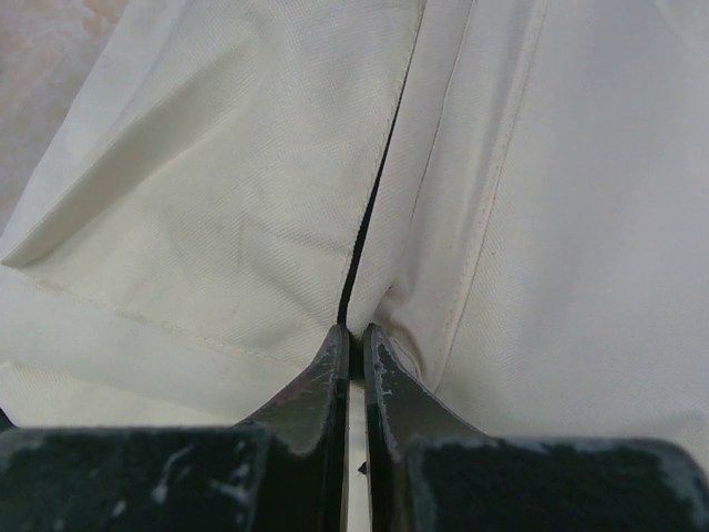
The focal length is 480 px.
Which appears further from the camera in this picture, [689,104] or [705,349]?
[689,104]

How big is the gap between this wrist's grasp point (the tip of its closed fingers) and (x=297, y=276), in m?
0.035

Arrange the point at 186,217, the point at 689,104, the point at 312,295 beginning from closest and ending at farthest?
the point at 312,295
the point at 186,217
the point at 689,104

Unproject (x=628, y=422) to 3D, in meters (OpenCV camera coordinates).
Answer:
(0.103, 0.059, 0.174)

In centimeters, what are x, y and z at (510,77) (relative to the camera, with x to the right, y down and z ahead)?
(7.0, -8.5, 21.2)

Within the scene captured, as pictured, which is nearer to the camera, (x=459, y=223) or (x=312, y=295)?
(x=312, y=295)

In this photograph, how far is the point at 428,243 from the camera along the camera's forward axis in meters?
0.192

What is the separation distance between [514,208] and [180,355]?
0.485 feet

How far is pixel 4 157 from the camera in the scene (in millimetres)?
348

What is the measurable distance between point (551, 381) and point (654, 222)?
81 millimetres

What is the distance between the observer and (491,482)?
0.101ft

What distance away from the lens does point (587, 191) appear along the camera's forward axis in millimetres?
202

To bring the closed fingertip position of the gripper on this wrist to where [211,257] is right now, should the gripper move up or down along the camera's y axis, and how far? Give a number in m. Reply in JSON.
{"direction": "up", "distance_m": 0.025}

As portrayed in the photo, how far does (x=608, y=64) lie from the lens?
0.714 ft

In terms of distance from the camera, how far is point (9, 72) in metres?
0.386

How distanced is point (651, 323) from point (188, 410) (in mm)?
184

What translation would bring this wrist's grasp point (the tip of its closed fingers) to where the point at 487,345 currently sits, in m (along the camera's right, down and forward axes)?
(0.051, 0.010, 0.039)

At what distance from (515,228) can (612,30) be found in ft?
0.371

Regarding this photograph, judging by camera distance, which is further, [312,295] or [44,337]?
[44,337]

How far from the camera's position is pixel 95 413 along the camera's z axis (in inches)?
7.69

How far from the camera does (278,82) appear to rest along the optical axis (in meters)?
0.182

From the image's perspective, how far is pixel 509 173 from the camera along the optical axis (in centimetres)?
20.6

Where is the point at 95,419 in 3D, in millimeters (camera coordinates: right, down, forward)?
(-104, 62, 195)

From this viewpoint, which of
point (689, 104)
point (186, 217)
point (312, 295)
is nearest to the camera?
point (312, 295)

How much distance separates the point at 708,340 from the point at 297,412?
0.574 feet

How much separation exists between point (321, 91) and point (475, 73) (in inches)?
2.89

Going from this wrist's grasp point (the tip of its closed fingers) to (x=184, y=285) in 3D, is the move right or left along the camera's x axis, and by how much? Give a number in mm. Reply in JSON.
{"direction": "left", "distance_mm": 67}
